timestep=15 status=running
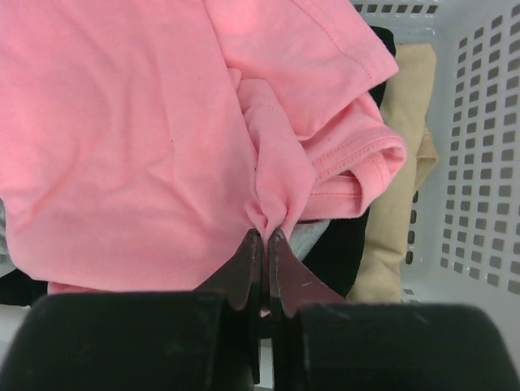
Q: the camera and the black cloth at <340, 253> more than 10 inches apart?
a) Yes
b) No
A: b
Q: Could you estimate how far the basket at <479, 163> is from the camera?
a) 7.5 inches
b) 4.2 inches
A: a
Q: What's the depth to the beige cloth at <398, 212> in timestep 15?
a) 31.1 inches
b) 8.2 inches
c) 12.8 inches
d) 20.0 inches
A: b
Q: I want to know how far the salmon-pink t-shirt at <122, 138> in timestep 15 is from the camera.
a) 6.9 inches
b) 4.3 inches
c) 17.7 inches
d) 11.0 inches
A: a
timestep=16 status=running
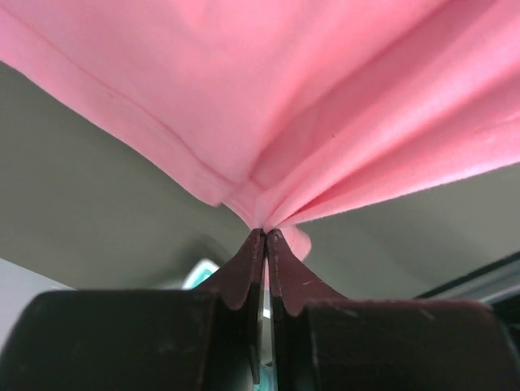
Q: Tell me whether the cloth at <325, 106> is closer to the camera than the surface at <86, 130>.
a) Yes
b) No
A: a
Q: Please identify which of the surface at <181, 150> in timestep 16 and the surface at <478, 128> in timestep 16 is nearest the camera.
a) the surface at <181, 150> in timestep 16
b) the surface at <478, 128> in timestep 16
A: b
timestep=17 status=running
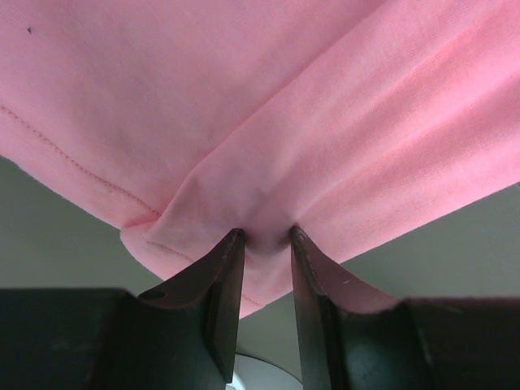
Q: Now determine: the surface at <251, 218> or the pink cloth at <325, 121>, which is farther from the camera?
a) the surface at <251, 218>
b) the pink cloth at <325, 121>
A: a
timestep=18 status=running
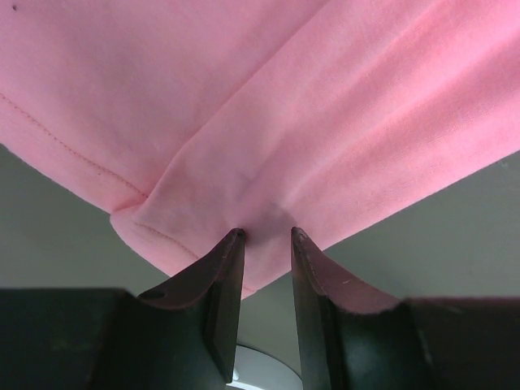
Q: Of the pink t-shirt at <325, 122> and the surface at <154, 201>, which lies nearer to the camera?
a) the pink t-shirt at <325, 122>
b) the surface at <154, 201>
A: a
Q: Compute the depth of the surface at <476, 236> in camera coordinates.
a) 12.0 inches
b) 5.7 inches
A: b
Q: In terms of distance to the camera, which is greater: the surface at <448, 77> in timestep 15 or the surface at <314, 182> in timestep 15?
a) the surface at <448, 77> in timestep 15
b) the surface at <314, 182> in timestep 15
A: a
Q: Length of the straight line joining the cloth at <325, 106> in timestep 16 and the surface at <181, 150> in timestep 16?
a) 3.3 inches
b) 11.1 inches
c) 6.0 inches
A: a
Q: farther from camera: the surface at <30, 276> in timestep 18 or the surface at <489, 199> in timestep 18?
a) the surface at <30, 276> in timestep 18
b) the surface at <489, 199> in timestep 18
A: a
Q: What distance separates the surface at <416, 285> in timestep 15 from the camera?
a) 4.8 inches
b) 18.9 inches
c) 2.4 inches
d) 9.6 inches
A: d
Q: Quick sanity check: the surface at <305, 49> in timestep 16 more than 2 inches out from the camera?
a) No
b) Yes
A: b
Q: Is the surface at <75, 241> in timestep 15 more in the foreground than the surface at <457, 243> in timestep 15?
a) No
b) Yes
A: b
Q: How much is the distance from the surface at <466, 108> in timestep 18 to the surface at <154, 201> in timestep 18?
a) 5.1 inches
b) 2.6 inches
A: a
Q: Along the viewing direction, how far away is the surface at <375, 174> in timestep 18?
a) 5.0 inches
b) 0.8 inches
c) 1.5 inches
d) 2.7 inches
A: a
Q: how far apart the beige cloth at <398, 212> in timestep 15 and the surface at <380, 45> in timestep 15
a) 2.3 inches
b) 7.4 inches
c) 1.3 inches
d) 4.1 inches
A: d
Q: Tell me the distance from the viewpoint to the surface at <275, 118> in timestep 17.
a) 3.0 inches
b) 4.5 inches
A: b
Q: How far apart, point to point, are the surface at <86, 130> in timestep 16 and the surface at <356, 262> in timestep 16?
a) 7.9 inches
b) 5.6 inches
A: a
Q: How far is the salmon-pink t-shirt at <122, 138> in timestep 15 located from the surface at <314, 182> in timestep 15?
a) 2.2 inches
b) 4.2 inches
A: b
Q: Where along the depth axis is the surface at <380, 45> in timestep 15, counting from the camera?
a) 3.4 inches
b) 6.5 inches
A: b
